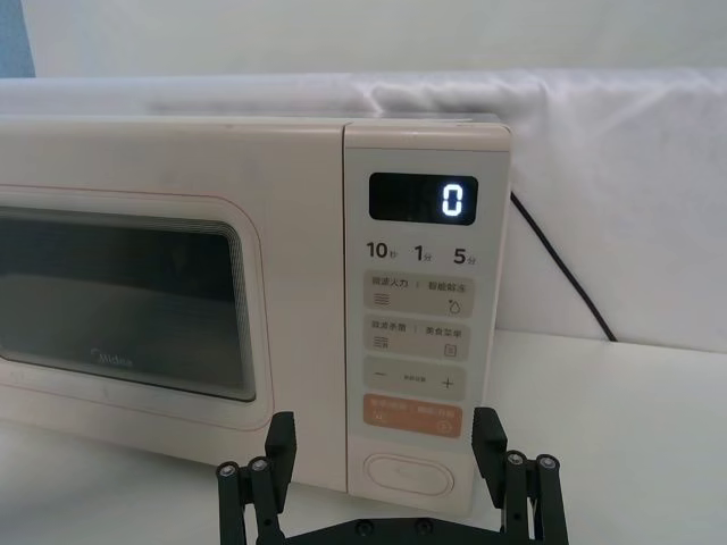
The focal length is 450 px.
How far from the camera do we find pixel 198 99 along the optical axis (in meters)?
0.553

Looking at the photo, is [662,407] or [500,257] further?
[662,407]

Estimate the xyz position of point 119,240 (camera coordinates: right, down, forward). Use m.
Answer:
(-0.152, -0.022, 0.279)

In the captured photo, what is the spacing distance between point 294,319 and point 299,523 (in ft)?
0.482

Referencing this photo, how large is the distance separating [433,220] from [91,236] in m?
0.217

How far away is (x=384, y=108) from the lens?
0.491 meters

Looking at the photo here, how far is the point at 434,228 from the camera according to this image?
0.223 meters

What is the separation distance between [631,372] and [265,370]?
15.41 inches

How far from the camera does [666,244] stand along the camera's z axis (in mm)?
472

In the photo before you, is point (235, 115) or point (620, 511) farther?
point (235, 115)

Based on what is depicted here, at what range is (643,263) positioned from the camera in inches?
19.14

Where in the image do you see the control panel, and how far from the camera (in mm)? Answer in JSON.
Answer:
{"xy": [423, 329], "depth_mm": 244}

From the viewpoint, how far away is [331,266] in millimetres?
245

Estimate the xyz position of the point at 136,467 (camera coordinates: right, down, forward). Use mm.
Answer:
(-175, 149, 343)

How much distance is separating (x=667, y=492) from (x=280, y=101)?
0.524 meters

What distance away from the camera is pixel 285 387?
28.4cm

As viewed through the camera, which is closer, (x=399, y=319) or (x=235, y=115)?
(x=399, y=319)

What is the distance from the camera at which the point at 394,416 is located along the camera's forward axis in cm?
26.9
